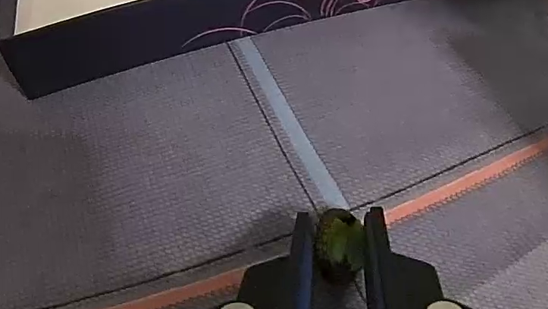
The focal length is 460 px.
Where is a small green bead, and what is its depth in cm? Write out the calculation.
Location: (339, 244)
Edges: (339, 209), (339, 283)
Size in pixels = 283 - 209 = 74 px
Physical size ≈ 2.1 cm
Depth = focal length * physical size / size in pixels = 460 * 2.1 / 74 = 13.1 cm
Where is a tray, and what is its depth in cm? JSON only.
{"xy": [258, 20], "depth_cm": 17.6}
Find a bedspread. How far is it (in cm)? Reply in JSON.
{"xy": [31, 194], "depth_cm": 12.5}
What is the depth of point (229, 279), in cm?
12.0
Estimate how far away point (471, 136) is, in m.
0.161
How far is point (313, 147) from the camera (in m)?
0.152
